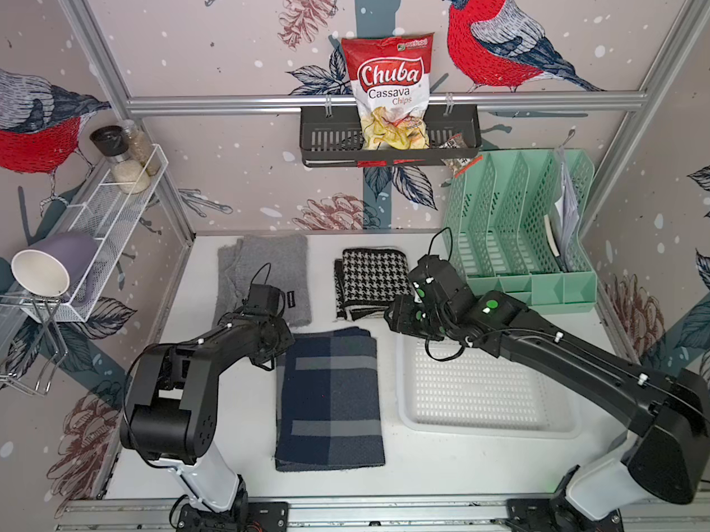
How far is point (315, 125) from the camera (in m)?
0.960
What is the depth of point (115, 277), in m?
0.955
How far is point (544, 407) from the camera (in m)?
0.869
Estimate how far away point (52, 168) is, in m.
0.767
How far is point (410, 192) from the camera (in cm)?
120.3
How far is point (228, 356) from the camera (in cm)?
59.9
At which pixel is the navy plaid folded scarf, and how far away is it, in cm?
(330, 420), 85.7 cm
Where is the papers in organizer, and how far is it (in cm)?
(561, 226), 94.2 cm
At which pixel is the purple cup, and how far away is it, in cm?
(48, 267), 62.1 cm
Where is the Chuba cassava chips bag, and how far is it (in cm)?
(394, 110), 86.6 cm
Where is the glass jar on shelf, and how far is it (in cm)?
(139, 146), 86.5 cm
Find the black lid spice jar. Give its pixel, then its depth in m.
(113, 142), 0.793 m
